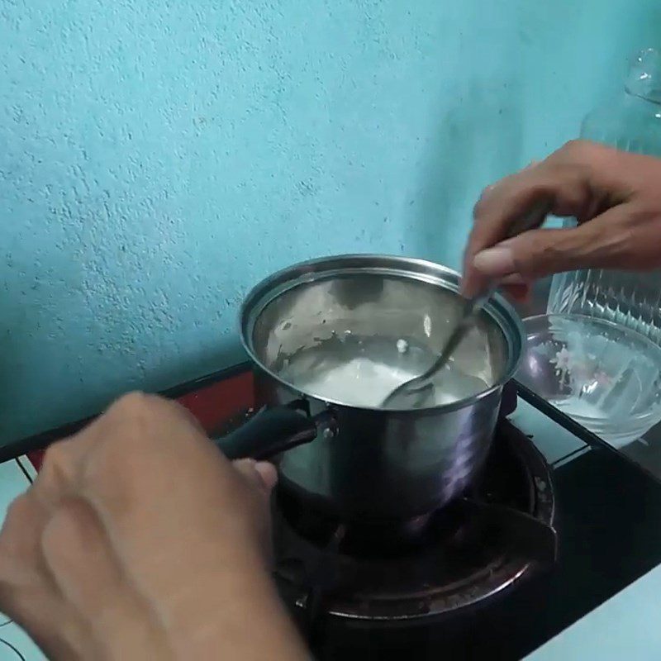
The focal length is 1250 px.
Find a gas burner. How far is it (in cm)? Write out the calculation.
Location: (422, 547)
Edge pixels: (281, 589), (551, 510)
Span in the image = sqrt((551 - 281)^2 + (589 - 510)^2) = 281 px
Actual span: about 14.9 cm
Depth = focal length * actual span / span in the image = 1250 * 14.9 / 281 = 66.3 cm
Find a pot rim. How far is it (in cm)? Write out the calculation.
Location: (378, 268)
Edge pixels: (246, 295), (524, 335)
Span in the image = sqrt((524 - 246)^2 + (335 - 295)^2) = 281 px
Actual span: about 16.2 cm
Depth = focal length * actual span / span in the image = 1250 * 16.2 / 281 = 72.1 cm
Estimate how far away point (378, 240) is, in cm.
86.2
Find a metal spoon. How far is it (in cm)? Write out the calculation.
Location: (465, 322)
Edge pixels: (402, 408), (546, 198)
Span in the image = sqrt((546 - 402)^2 + (408 - 198)^2) = 255 px
Actual span: about 14.9 cm
Depth = focal length * actual span / span in the image = 1250 * 14.9 / 255 = 73.0 cm
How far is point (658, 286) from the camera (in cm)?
96.7
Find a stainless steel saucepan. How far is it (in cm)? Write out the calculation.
Location: (354, 369)
Edge pixels: (242, 320), (490, 441)
Span in the image = sqrt((490 - 242)^2 + (441 - 320)^2) = 276 px
Actual span: about 15.7 cm
Depth = focal length * actual span / span in the image = 1250 * 15.7 / 276 = 71.1 cm
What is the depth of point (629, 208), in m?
0.675
